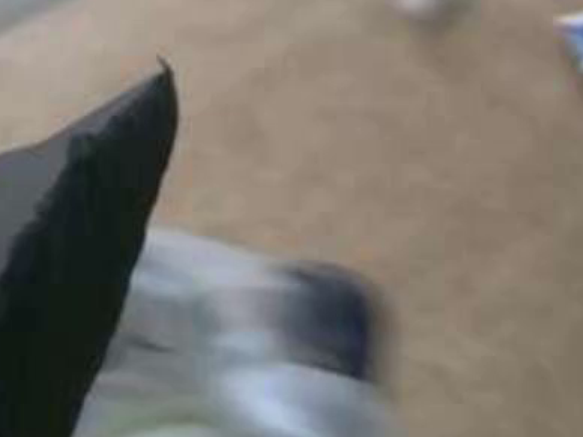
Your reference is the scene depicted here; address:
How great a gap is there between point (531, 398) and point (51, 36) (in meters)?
0.88

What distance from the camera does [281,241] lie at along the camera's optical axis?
0.78 metres

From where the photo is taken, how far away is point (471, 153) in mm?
783

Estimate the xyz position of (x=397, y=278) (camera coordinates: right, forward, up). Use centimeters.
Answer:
(10.5, 70.6, -4.3)

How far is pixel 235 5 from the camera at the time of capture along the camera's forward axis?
1.11 m

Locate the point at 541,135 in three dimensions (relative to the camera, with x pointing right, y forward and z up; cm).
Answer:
(27.8, 76.9, 6.8)

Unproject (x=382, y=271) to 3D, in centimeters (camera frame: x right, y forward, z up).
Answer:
(9.2, 71.8, -3.8)

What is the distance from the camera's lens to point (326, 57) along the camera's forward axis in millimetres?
967

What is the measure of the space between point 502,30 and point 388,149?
8.62 inches

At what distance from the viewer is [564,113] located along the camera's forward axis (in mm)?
778

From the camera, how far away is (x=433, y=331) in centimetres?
65.9

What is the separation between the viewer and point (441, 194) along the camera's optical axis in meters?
0.76

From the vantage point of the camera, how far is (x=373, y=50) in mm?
950

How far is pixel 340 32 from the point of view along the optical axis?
995 millimetres
